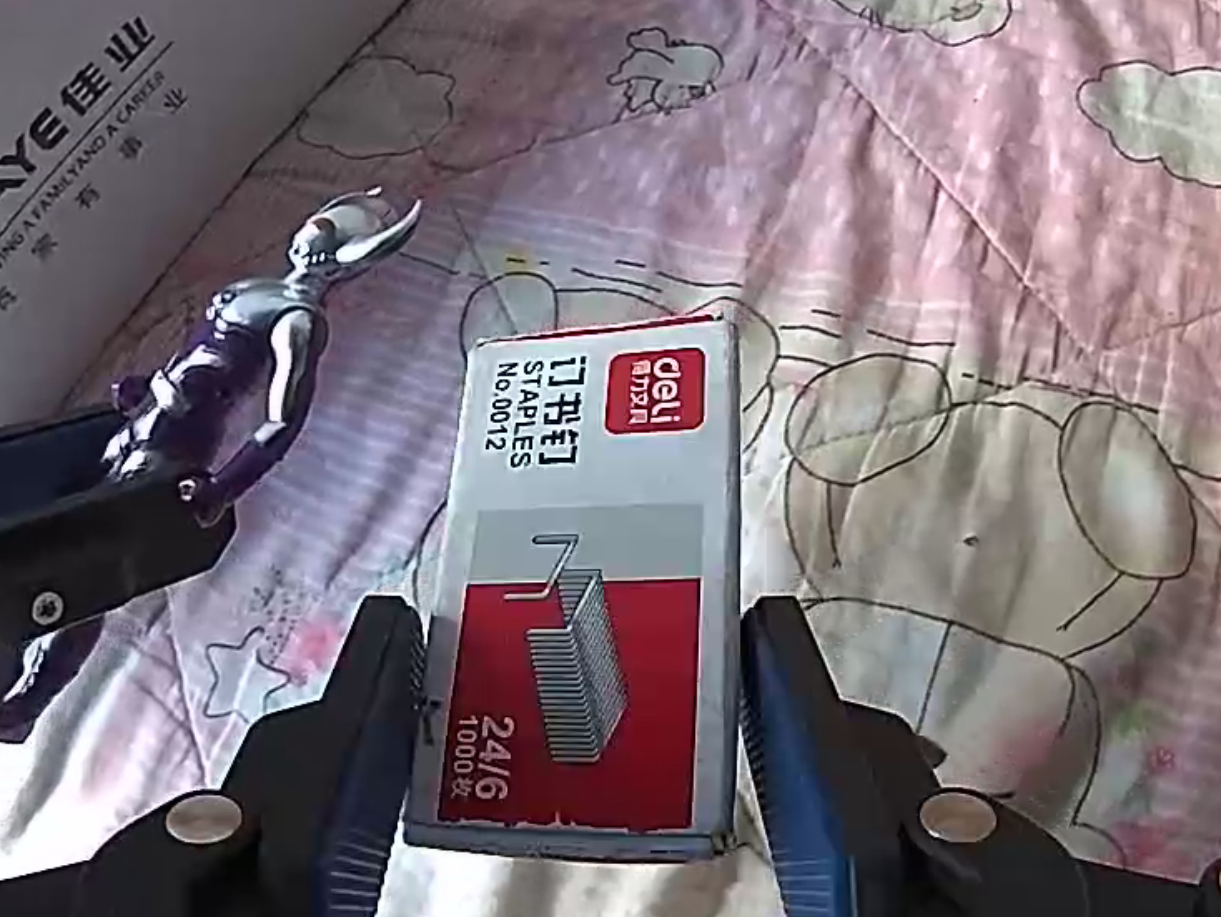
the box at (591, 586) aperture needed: 3.7cm.
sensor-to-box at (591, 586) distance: 11.9cm.
